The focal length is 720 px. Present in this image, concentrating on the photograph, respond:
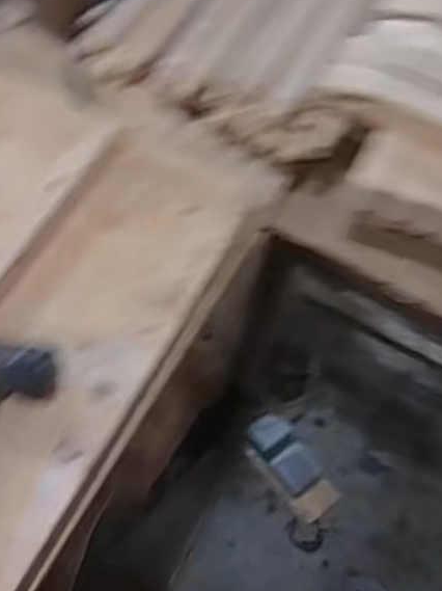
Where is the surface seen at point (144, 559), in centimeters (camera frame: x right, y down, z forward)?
(-14.8, 50.5, 136.5)

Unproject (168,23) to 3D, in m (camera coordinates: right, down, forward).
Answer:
(-0.061, -0.311, 0.827)

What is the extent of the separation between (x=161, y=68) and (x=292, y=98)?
0.155 m

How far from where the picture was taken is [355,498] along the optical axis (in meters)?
1.468

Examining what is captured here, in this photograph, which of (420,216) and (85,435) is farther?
(420,216)

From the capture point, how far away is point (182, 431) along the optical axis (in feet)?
4.214

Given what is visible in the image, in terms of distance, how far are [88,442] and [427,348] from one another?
1.022m

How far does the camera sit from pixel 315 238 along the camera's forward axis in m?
0.835

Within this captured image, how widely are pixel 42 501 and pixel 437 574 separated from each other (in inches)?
41.60

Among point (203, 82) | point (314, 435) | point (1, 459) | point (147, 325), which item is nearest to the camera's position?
point (1, 459)

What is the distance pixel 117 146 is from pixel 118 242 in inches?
3.98

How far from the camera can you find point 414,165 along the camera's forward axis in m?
0.708

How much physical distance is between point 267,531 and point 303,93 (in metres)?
0.934

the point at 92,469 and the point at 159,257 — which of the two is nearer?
the point at 92,469

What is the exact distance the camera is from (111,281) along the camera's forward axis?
28.13 inches

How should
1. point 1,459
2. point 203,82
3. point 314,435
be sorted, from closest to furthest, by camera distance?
point 1,459, point 203,82, point 314,435

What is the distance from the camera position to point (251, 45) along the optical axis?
0.785 meters

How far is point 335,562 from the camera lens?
1386mm

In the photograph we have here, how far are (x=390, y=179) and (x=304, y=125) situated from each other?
0.349 ft

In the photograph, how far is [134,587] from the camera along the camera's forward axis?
1351 millimetres

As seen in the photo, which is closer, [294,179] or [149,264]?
[149,264]

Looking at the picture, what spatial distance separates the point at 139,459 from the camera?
1.221 metres

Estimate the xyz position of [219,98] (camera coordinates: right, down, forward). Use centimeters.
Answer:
(-0.3, -20.8, 76.7)
